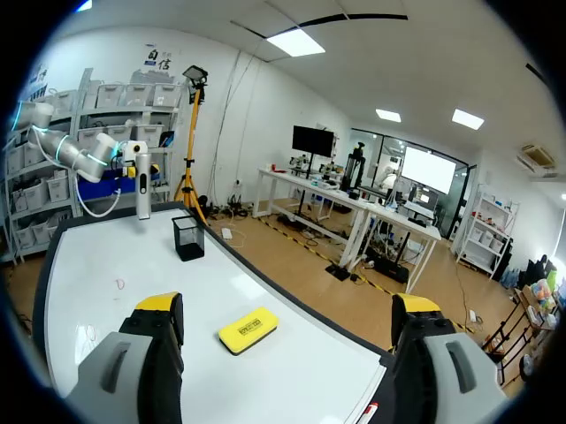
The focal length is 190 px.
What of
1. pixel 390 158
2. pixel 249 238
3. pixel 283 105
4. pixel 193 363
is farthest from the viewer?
pixel 390 158

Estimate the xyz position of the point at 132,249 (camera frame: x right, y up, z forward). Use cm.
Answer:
(-45.1, -9.7, 39.6)

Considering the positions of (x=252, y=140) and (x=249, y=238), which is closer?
(x=249, y=238)

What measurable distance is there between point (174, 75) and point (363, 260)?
335.4cm

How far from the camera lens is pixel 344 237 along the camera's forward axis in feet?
8.934

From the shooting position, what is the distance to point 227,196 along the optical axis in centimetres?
297.7

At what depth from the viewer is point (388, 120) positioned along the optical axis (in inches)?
157.01

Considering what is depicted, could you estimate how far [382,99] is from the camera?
289.9 centimetres

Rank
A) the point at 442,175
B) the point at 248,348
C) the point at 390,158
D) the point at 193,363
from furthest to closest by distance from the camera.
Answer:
the point at 390,158 > the point at 442,175 > the point at 248,348 > the point at 193,363

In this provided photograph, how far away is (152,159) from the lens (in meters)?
1.768

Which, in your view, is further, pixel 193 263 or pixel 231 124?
pixel 231 124

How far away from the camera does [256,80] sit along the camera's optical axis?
8.045ft

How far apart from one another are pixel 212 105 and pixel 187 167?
1.177 m

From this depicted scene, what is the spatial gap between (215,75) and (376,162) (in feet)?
16.430

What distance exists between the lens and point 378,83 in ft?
7.584

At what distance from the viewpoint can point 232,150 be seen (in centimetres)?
271.3

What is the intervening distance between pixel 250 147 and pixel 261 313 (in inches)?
118.92

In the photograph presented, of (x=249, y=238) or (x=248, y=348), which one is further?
(x=249, y=238)

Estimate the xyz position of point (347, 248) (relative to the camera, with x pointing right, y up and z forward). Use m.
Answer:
(0.640, -0.349, 1.914)

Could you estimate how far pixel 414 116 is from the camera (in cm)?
296.9

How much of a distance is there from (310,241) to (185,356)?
2293mm

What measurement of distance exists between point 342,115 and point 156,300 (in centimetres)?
578.1

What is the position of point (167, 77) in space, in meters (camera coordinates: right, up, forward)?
(-1.401, 1.624, 1.369)
